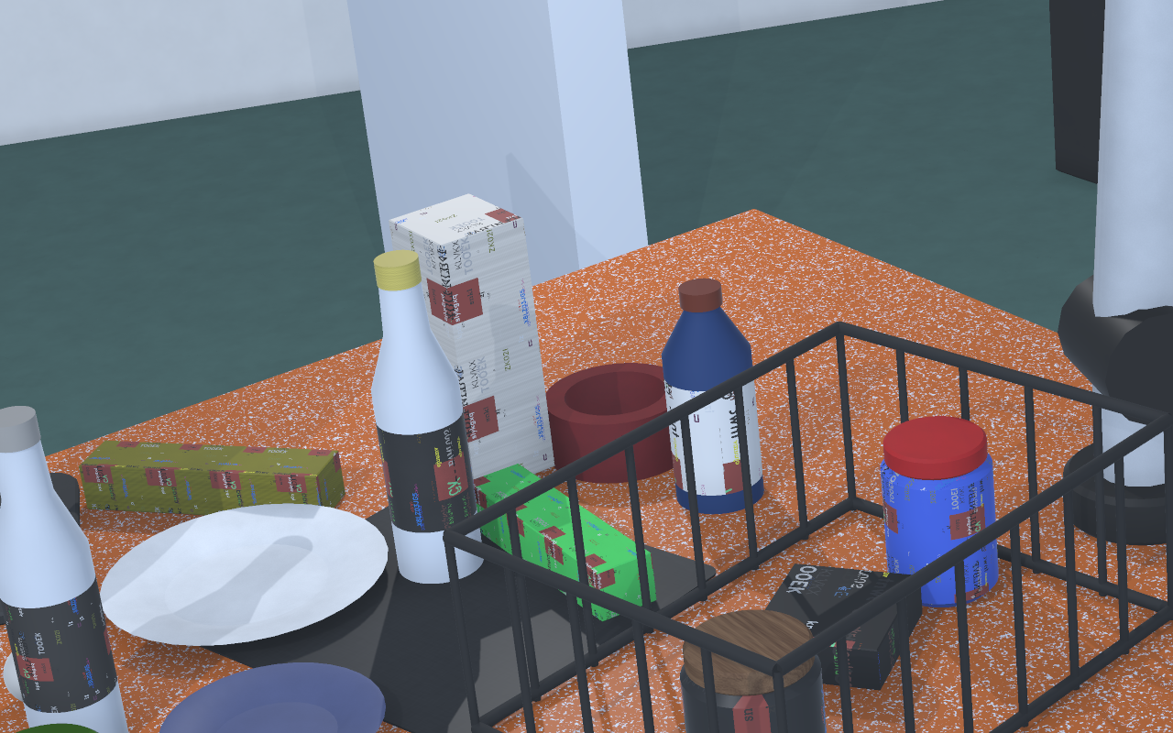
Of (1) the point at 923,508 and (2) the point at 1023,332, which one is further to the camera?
(2) the point at 1023,332

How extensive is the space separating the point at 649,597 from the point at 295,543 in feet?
0.994

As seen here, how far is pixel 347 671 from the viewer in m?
1.723

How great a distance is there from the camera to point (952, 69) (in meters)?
4.770

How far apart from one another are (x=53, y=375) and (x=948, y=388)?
217.9cm

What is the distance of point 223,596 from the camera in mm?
1855

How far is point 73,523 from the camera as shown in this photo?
1.648m

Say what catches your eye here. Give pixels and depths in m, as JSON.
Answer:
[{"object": "box", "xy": [557, 541], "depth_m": 1.806}, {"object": "plate", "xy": [244, 574], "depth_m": 1.882}]

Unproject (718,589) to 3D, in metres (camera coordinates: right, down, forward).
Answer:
(0.088, 0.149, 1.790)

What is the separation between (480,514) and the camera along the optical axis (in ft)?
5.310

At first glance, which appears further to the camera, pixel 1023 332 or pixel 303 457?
pixel 1023 332

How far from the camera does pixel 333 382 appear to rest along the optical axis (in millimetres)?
2183

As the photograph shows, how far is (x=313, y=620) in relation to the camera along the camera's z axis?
179.0 cm

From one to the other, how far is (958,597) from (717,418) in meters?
0.375

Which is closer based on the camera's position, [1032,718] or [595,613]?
[1032,718]

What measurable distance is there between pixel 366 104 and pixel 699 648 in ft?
8.236

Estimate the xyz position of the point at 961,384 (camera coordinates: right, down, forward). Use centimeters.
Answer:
(24.6, 1.2, 175.5)

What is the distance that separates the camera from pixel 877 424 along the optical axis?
78.82 inches
